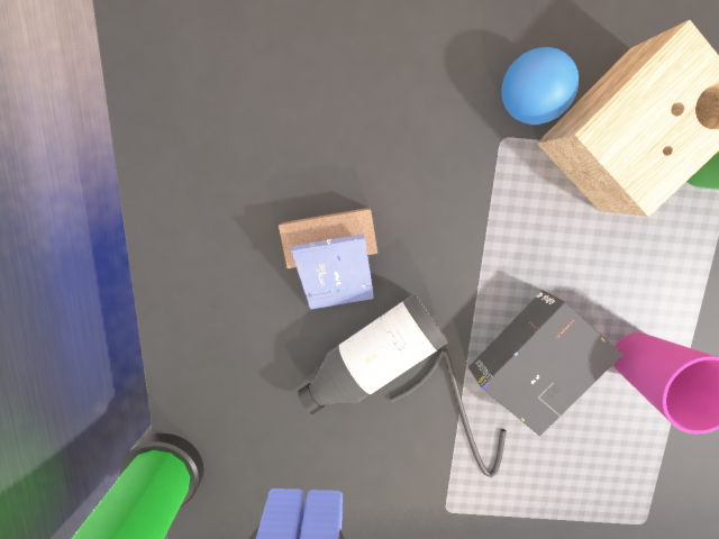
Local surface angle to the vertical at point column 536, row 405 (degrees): 90
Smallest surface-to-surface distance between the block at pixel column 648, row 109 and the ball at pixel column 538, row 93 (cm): 1.2
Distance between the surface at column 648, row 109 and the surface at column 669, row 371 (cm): 23.8
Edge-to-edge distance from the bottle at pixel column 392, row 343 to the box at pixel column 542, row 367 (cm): 5.3
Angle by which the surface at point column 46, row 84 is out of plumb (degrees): 0
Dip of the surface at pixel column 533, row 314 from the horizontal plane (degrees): 90
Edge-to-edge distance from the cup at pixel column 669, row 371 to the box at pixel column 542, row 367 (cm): 2.0
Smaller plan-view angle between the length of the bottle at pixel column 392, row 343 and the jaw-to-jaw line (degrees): 37
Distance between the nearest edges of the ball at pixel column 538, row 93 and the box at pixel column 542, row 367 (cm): 17.4
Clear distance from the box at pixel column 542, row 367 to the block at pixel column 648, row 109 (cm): 10.2
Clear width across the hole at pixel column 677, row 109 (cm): 1.2
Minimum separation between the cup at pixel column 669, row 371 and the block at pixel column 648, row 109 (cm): 13.7
